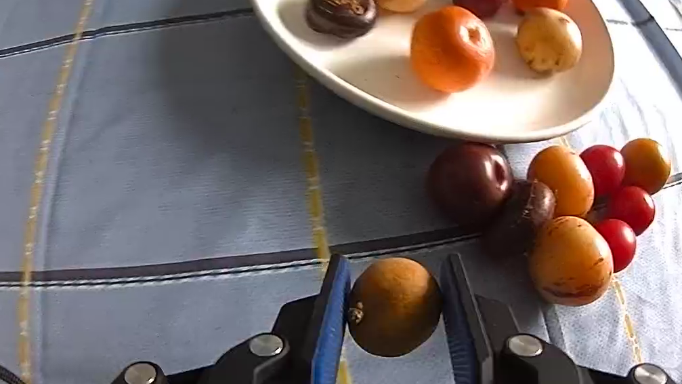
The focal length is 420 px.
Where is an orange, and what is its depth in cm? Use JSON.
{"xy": [452, 48], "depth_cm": 20.4}
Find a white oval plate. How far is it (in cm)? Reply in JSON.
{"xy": [508, 119], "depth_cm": 23.4}
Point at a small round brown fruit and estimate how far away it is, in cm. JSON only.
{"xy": [395, 308], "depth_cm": 10.6}
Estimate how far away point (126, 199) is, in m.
0.177
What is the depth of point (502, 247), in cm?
18.1
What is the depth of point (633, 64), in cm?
31.7
